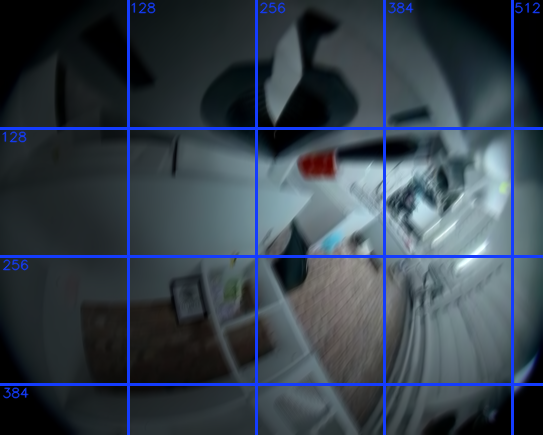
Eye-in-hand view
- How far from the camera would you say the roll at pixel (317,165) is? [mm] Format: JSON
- {"result_mm": 125}
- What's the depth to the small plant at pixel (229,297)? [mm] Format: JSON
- {"result_mm": 410}
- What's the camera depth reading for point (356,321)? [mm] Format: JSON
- {"result_mm": 918}
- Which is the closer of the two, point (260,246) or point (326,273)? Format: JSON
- {"result": "point (260,246)"}
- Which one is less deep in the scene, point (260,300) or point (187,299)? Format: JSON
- {"result": "point (187,299)"}
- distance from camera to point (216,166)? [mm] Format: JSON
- {"result_mm": 351}
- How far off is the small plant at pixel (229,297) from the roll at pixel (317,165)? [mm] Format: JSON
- {"result_mm": 485}
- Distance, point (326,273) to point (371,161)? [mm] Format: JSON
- {"result_mm": 1288}
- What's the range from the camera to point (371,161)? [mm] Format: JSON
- {"result_mm": 107}
